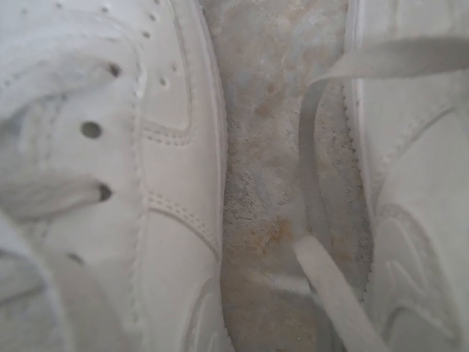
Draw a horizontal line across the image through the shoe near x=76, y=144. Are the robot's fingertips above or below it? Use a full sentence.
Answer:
In the image, the robot's fingertips are below the shoe near x=76, y=144.
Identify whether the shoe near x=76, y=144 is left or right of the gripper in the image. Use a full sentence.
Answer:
For alignment with the shoe near x=76, y=144, the direction of travel is left.
